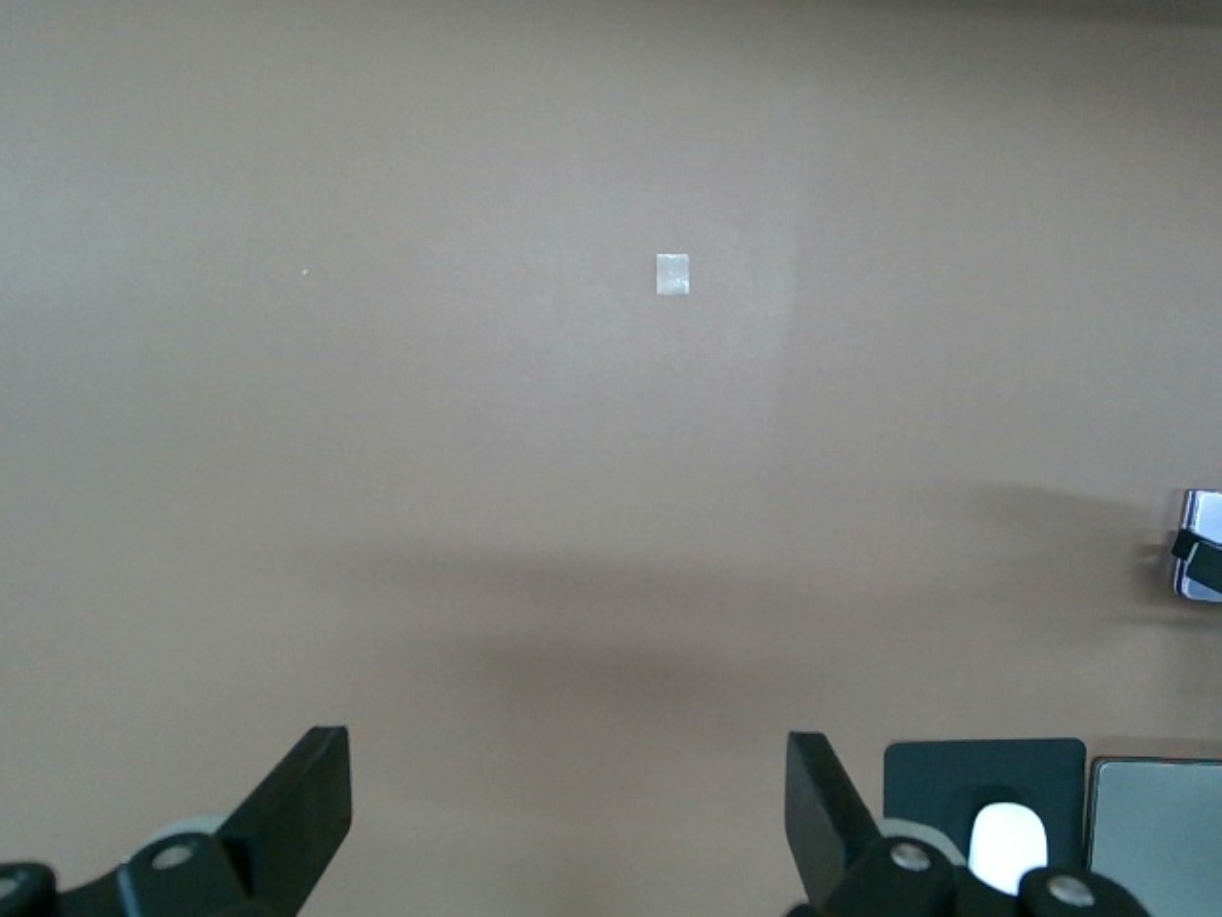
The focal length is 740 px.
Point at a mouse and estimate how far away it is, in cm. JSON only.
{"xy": [1007, 837], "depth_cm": 57.4}
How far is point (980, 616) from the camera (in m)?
0.578
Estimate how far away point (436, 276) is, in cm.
55.5
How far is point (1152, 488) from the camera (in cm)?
56.6
